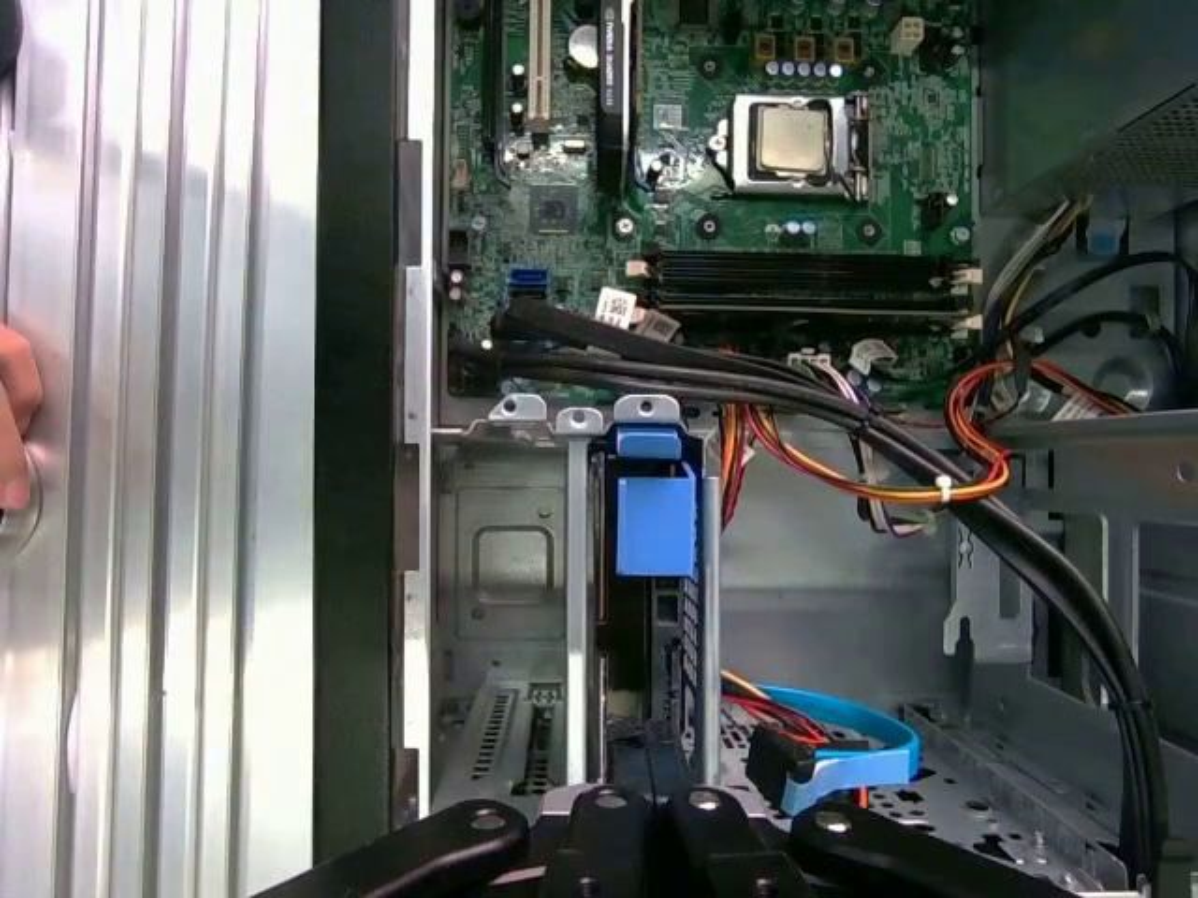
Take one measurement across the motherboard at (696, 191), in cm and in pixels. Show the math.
Actual span ≈ 24.4 cm
Opposite edges: (446, 191), (970, 191)
Span in pixels = 970 - 446 = 524 px
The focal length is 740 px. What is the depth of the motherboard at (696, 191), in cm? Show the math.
Distance from the camera = focal length × actual span / span in pixels = 740 × 24.4 / 524 = 34.5 cm
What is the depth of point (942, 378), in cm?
34.1
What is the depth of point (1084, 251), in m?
0.354
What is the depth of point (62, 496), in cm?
34.5
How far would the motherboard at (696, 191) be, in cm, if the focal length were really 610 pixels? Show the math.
Distance from the camera = focal length × actual span / span in pixels = 610 × 24.4 / 524 = 28.4 cm
